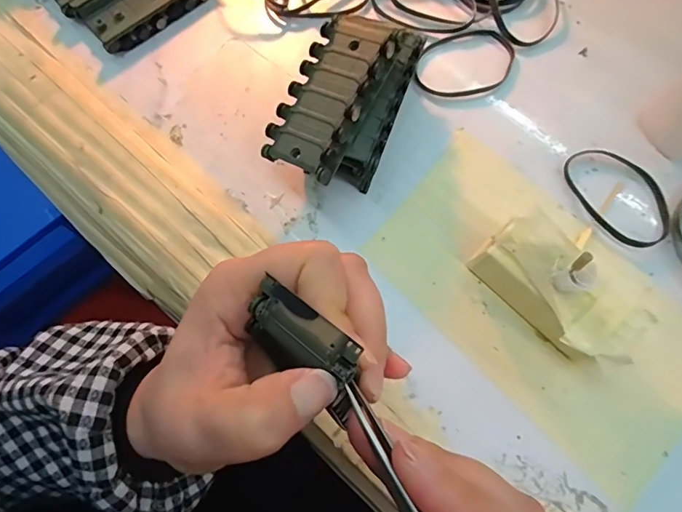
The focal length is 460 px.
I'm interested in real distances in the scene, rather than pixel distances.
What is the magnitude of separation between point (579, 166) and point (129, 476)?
0.303 metres

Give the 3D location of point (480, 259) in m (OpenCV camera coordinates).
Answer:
(0.080, 0.002, 0.271)

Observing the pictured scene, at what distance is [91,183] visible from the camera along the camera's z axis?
273mm

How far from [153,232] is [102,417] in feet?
0.385

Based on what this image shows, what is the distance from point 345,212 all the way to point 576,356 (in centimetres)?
15.1

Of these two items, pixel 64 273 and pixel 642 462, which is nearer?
pixel 642 462

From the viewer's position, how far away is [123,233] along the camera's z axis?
0.270m

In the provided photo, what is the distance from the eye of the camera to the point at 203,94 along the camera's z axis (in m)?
0.302

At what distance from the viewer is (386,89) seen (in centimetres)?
25.8

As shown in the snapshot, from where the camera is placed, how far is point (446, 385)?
0.257m

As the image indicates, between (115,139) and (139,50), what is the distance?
0.074m

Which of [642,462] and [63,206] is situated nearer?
[642,462]

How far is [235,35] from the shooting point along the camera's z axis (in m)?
0.316

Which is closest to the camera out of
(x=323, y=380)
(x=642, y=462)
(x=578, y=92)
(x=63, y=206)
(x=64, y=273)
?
(x=323, y=380)

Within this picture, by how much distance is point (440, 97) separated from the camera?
0.309 meters

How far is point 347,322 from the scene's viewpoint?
0.159m

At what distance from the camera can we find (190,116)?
29.7 cm

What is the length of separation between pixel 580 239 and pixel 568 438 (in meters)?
0.114

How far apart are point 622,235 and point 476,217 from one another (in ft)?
0.274

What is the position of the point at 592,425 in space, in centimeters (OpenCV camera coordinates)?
(13.3, 9.0, 25.3)

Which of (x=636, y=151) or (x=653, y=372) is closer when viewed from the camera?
(x=653, y=372)

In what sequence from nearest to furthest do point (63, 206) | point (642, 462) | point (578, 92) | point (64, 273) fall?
1. point (642, 462)
2. point (63, 206)
3. point (578, 92)
4. point (64, 273)

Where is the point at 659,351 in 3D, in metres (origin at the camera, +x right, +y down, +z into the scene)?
(0.172, 0.052, 0.263)
